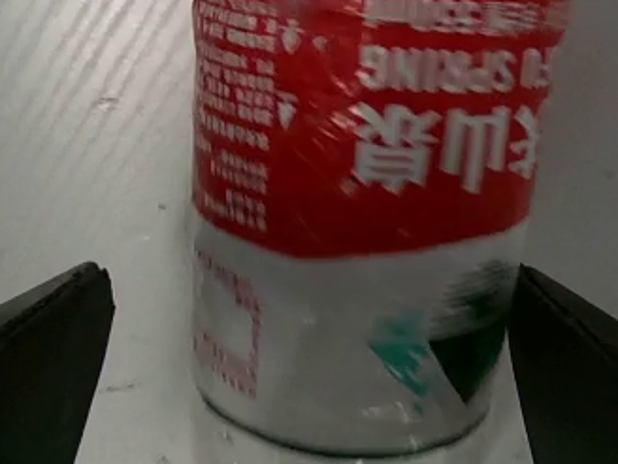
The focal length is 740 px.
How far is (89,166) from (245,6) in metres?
0.085

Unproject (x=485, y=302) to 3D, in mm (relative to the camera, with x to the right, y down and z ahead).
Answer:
(29, 12, 123)

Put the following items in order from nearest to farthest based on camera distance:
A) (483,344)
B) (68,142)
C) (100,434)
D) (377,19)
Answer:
(377,19) < (483,344) < (68,142) < (100,434)

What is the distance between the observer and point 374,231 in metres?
0.111

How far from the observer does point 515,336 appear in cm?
14.5

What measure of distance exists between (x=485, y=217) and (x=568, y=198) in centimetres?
6.5

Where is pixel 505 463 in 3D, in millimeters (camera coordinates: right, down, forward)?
(54, 63, 202)

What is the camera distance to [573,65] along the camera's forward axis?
6.26 inches

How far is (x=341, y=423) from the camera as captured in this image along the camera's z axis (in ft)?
0.410

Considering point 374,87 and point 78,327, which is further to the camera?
point 78,327

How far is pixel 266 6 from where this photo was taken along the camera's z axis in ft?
0.340

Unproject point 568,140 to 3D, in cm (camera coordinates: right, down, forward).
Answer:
(5.9, -2.1, 16.5)

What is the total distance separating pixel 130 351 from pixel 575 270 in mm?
115

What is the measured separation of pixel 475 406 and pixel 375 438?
0.020 meters

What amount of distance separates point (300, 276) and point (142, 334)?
0.091 meters

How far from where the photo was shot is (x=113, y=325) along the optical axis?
19.3 cm

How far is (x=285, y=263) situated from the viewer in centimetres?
11.5

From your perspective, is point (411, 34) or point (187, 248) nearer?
point (411, 34)

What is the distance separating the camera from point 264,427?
12.9cm

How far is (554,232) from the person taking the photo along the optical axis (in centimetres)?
17.4

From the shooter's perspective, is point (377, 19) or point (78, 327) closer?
point (377, 19)

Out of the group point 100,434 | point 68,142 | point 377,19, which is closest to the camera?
point 377,19

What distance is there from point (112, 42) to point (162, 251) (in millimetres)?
51
